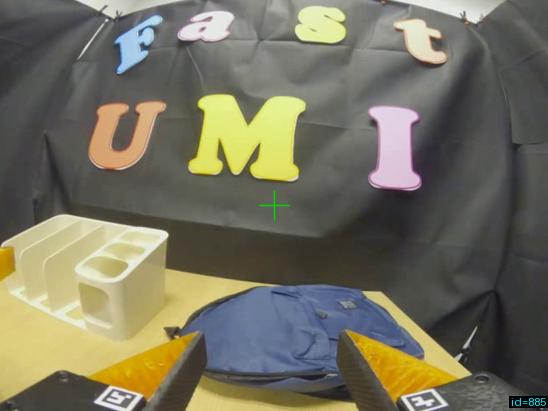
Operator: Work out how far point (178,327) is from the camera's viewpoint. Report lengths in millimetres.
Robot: about 470 millimetres
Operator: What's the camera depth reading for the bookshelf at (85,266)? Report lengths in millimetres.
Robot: about 399 millimetres
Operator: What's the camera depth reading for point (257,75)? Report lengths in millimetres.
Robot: about 897 millimetres
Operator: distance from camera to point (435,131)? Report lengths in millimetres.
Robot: about 795 millimetres
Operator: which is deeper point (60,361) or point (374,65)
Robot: point (374,65)
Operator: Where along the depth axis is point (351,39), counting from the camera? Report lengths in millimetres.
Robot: about 872 millimetres
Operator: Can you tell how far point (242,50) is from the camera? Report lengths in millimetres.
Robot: about 907 millimetres
